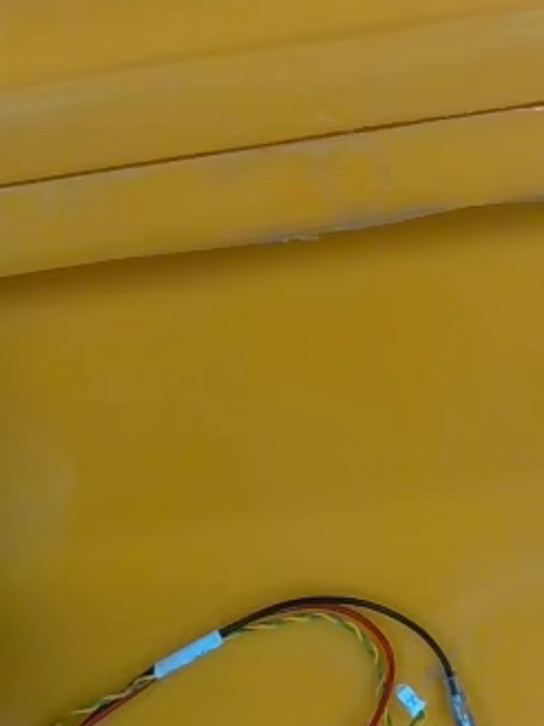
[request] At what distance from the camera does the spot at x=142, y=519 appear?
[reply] 9.7 in
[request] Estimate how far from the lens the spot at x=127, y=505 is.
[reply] 9.7 in
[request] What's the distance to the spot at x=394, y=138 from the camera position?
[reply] 6.2 in
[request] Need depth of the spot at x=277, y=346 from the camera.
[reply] 9.1 in
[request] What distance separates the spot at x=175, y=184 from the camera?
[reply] 6.4 in
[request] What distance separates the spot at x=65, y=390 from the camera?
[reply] 9.3 in
